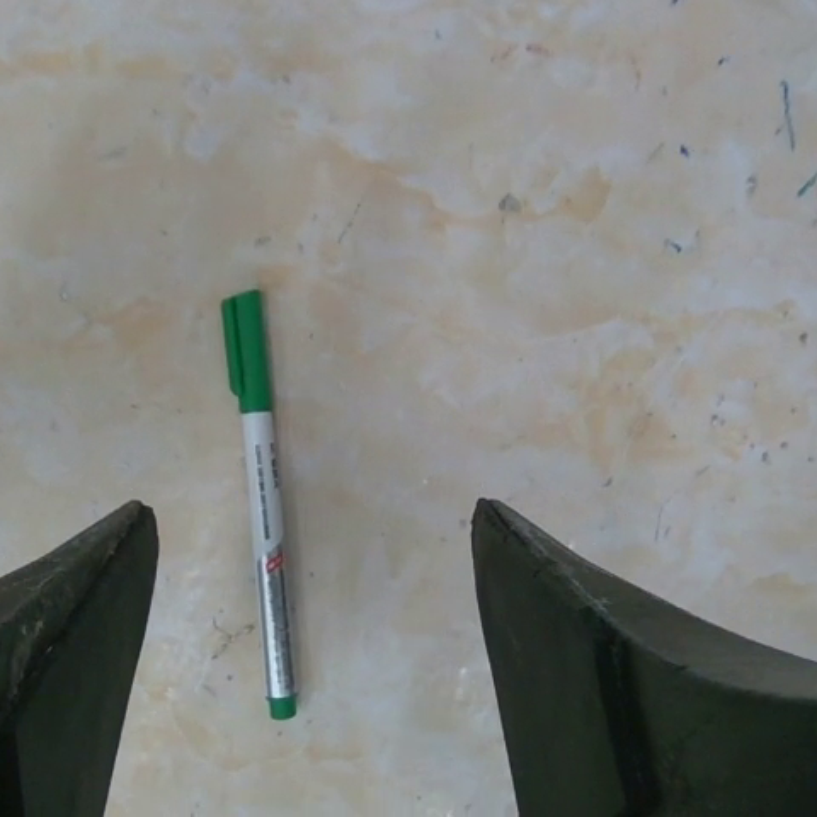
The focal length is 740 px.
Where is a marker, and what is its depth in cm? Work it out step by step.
Pixel: (245, 348)
Endpoints: (240, 293), (287, 719)
Apparent span = sqrt((287 - 240)^2 + (719 - 293)^2) = 429 px
Physical span ≈ 14.1 cm
Depth = focal length * physical span / apparent span = 740 * 14.1 / 429 = 24.3 cm
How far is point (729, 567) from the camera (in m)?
0.247
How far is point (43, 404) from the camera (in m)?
0.253
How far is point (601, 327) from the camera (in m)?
0.252
